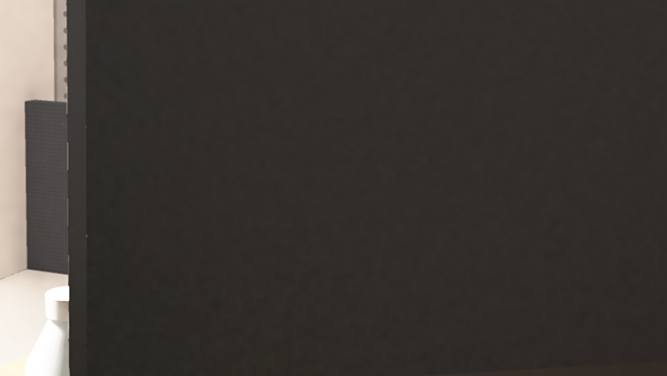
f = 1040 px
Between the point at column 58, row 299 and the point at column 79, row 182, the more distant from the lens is the point at column 58, row 299.
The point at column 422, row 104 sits 22.1 inches from the camera.
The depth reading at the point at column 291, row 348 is 22.4 inches.
